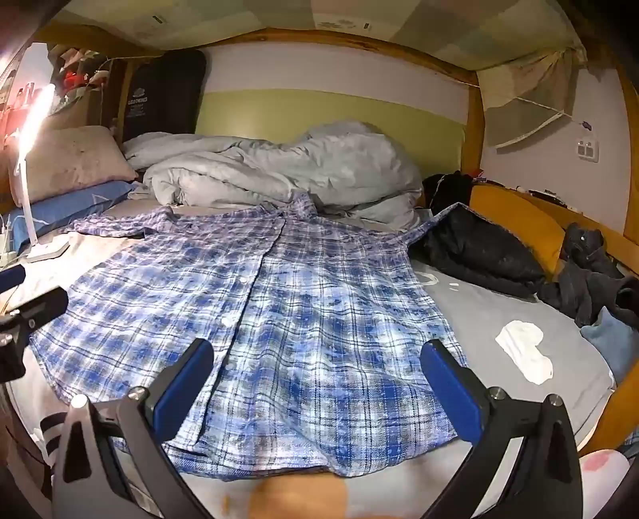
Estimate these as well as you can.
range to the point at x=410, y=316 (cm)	32
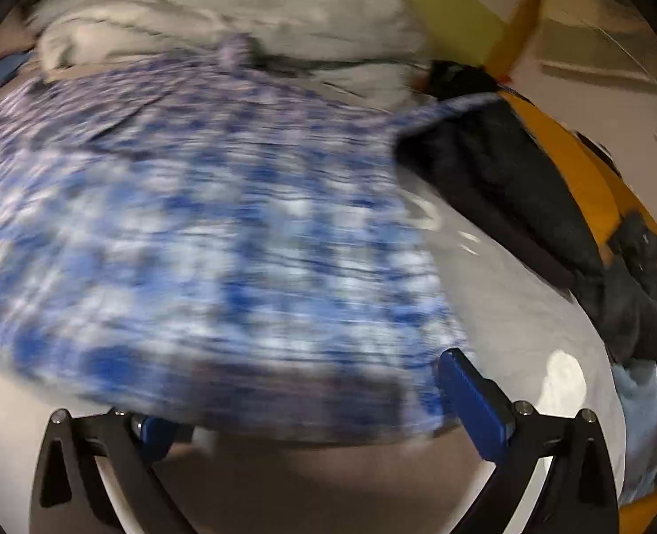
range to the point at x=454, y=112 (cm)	25
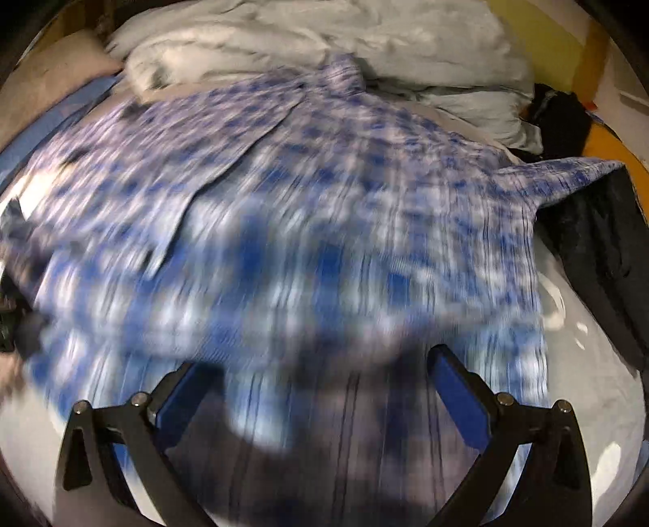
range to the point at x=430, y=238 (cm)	17
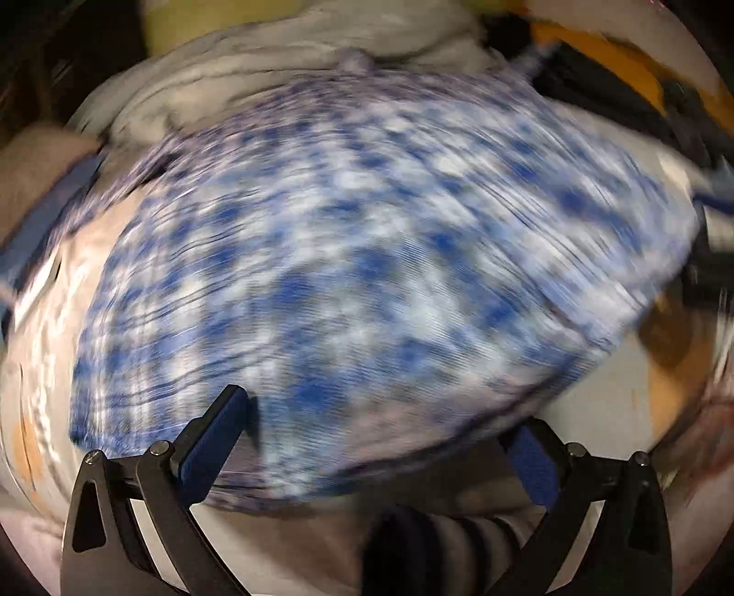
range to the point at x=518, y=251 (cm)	13
